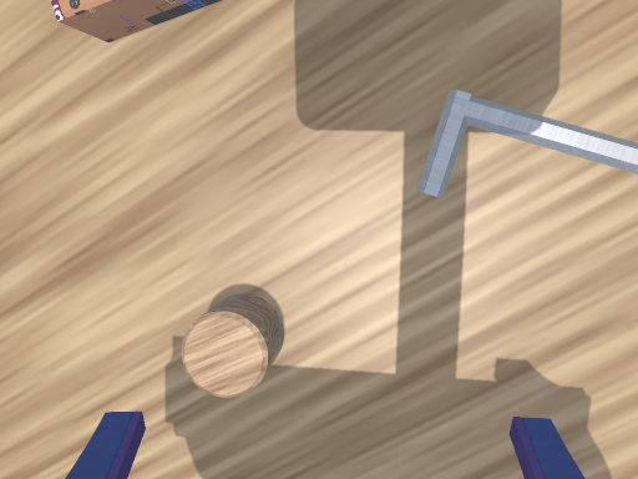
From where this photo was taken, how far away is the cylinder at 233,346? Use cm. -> Roughly 13.3 centimetres from the viewpoint.
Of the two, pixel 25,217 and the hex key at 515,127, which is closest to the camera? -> That would be the hex key at 515,127.
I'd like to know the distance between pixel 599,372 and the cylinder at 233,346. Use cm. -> Around 9.3 centimetres, point to point.
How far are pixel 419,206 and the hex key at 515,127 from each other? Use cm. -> About 3.0 centimetres.
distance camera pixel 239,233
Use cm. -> The depth is 15.1 centimetres.
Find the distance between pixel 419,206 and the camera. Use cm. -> About 14.3 centimetres from the camera.
